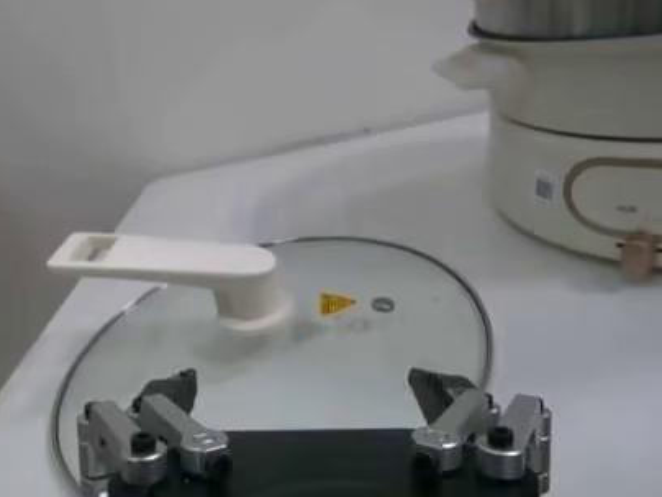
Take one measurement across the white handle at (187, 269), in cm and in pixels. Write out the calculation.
Real span ≈ 15.3 cm
Opposite edges: (76, 233), (291, 303)
Span in the image = sqrt((291 - 76)^2 + (303 - 233)^2) = 226 px
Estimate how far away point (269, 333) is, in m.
0.38
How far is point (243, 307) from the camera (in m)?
0.34
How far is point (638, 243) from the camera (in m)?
0.32
